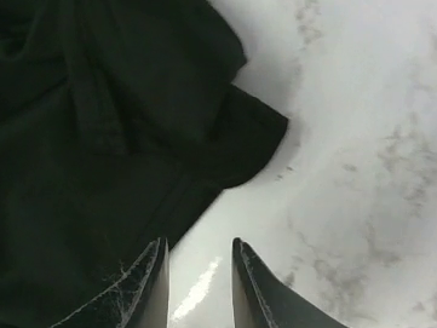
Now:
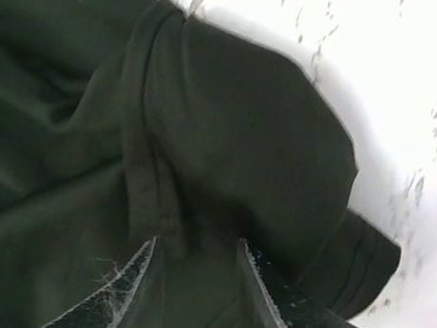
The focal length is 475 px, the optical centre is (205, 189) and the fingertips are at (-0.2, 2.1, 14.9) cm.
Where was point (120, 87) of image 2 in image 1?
[59, 23]
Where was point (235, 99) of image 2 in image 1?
[151, 17]
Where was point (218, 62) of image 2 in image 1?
out of view
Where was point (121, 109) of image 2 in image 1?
[62, 40]
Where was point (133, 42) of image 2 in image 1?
out of view
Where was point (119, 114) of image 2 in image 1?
[60, 44]
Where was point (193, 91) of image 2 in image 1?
[118, 15]
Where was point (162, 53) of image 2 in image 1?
out of view
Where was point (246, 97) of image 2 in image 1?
[159, 14]
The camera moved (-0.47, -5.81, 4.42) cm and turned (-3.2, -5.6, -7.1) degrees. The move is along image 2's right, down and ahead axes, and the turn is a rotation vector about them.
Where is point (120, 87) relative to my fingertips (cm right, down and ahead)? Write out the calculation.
In image 1: (59, 23)
Lens distortion: small
Without the rotation = (59, 23) rotated by (3.2, 5.6, 7.1) degrees = (129, -17)
Shift in y = -17 - 87 = -104 px
Pixels from centre = -17 - 189 = -206 px
Depth = (focal length * move down - pixels from centre * move ahead) / shift = (475 * (-5.81) - (-206) * 4.42) / (-104) = (-2759.75 - (-910.52)) / (-104) = -1849.23 / (-104) = 17.8 cm
Right of the camera = (x - centre x) * depth / focal length = (120 - 205) * 17.8 / 475 = -3.2 cm
Down from the camera = (y - centre y) * depth / focal length = (87 - 189) * 17.8 / 475 = -3.8 cm
Offset = (right, down, depth) - fingertips = (-3.2, -3.8, 17.8) - (-0.2, 2.1, 14.9) = (-3.0, -5.9, 2.9) cm
Would the fingertips close on that exact spot? no
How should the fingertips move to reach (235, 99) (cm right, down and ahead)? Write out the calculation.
In image 1: (151, 17)
Lens distortion: small
Without the rotation = (151, 17) rotated by (3.2, 5.6, 7.1) degrees = (221, -15)
Shift in y = -15 - 99 = -114 px
Pixels from centre = -15 - 189 = -204 px
Depth = (focal length * move down - pixels from centre * move ahead) / shift = (475 * (-5.81) - (-204) * 4.42) / (-114) = (-2759.75 - (-901.68)) / (-114) = -1858.07 / (-114) = 16.3 cm
Right of the camera = (x - centre x) * depth / focal length = (235 - 205) * 16.3 / 475 = 1.0 cm
Down from the camera = (y - centre y) * depth / focal length = (99 - 189) * 16.3 / 475 = -3.1 cm
Offset = (right, down, depth) - fingertips = (1.0, -3.1, 16.3) - (-0.2, 2.1, 14.9) = (1.2, -5.2, 1.4) cm
Would the fingertips close on that exact spot? no
